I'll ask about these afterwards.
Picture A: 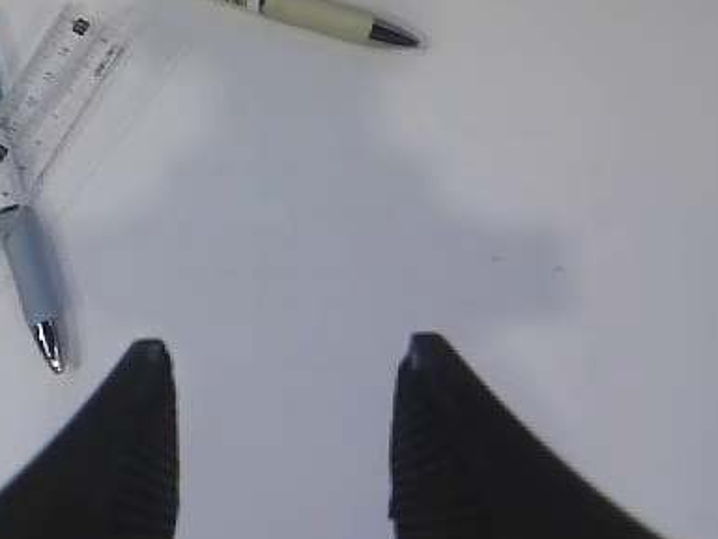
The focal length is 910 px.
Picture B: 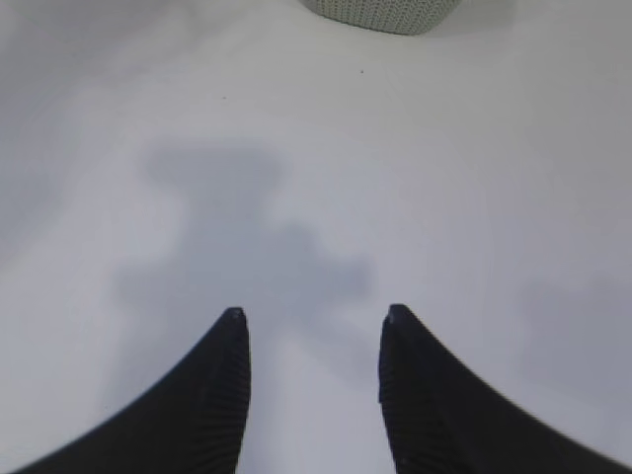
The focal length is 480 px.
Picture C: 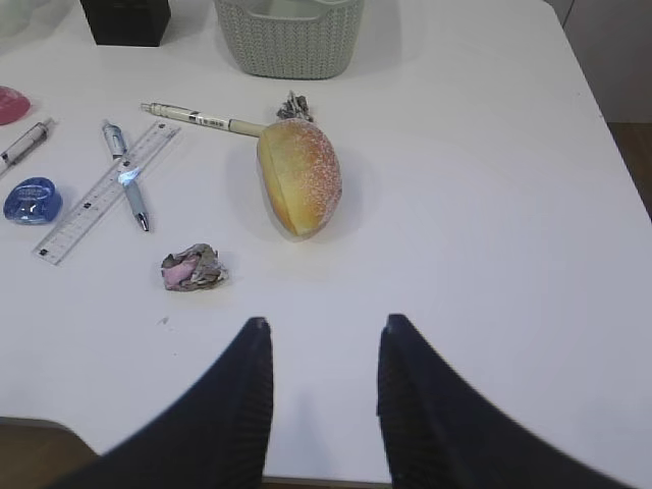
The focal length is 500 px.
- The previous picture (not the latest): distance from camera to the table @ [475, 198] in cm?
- 36cm
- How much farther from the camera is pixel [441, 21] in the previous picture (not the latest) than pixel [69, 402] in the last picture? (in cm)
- 8cm
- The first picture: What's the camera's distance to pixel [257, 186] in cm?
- 30cm
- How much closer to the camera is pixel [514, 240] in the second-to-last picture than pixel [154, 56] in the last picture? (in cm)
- 21cm
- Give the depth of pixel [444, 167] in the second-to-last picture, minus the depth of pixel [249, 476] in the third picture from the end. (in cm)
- 8cm
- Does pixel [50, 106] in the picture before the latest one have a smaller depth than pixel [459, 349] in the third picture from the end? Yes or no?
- no
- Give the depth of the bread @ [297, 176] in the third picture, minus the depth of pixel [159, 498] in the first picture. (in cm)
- 26cm
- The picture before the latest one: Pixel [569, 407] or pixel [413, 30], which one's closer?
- pixel [569, 407]
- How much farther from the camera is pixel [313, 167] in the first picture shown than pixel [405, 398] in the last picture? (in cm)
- 21cm
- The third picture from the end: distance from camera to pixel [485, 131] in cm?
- 30cm
